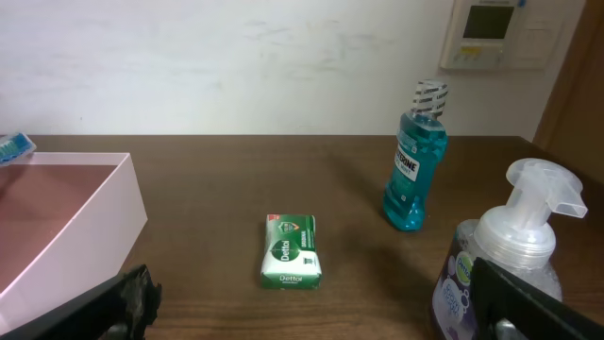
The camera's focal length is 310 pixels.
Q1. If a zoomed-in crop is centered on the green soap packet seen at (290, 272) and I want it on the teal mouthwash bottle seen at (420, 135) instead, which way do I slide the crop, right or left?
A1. Right

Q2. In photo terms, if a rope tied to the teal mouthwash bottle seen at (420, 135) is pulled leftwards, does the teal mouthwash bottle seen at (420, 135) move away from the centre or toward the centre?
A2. Toward the centre

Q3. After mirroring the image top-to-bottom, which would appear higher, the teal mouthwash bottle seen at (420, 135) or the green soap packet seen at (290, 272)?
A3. The green soap packet

